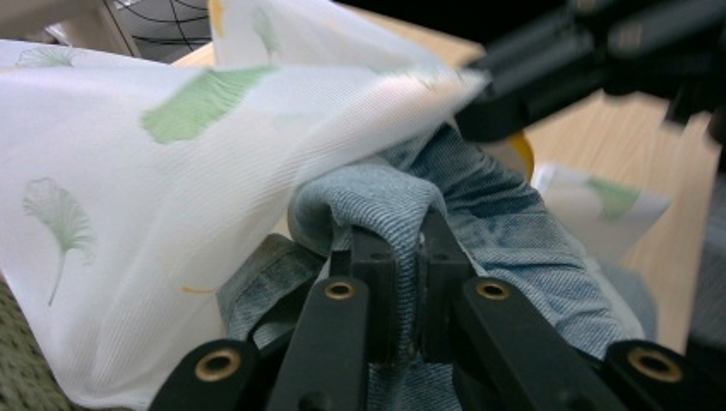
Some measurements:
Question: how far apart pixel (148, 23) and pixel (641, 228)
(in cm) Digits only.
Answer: 221.0

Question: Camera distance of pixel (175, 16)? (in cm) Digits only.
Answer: 183.7

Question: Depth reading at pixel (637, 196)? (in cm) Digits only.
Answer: 32.9

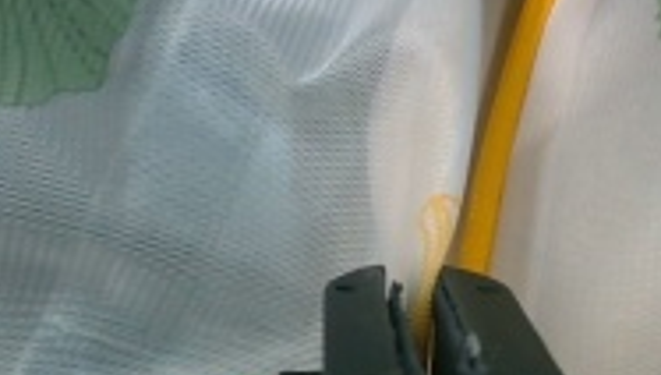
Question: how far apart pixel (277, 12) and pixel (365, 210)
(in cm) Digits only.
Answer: 4.3

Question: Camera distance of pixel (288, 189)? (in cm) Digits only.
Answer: 12.5

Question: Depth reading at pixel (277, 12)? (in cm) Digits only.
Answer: 13.8

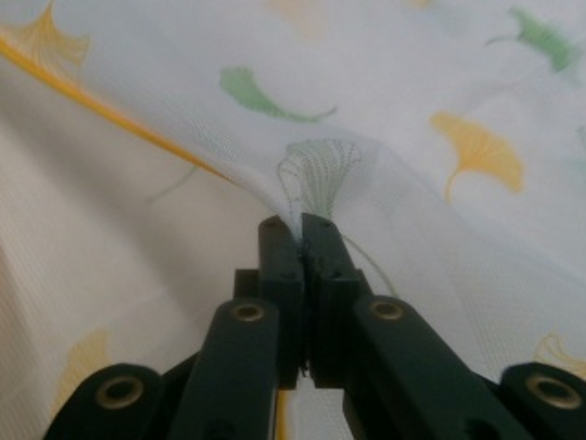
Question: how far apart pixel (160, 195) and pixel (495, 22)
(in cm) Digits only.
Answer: 23.8

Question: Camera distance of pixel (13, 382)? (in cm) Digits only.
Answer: 11.4

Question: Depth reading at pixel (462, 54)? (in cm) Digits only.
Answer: 24.0

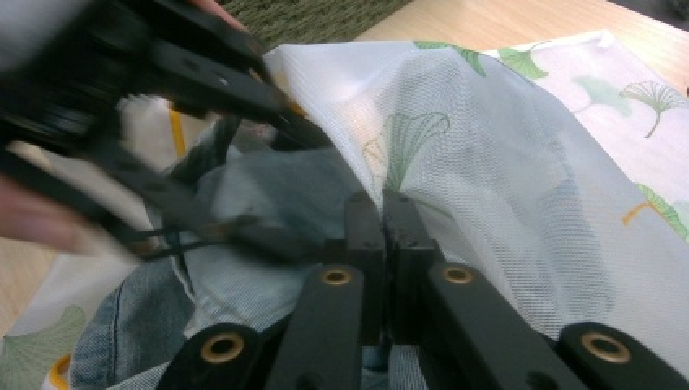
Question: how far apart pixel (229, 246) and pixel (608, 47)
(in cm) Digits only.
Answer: 39.7

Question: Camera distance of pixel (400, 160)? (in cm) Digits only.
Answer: 12.4

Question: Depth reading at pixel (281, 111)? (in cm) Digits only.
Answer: 14.2

